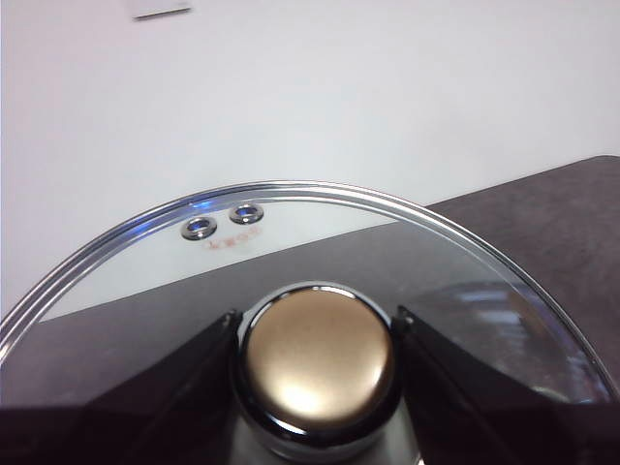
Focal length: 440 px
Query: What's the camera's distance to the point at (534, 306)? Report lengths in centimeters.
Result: Close to 18.8 cm.
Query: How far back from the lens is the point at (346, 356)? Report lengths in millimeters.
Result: The point at (346, 356) sits about 100 mm away.
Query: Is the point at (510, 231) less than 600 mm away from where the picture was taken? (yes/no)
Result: No.
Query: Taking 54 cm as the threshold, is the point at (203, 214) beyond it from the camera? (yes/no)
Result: No.
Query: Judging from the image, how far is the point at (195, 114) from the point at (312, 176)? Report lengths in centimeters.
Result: Estimated: 25.2 cm.
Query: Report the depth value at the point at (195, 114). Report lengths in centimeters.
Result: It's roughly 75.0 cm from the lens.
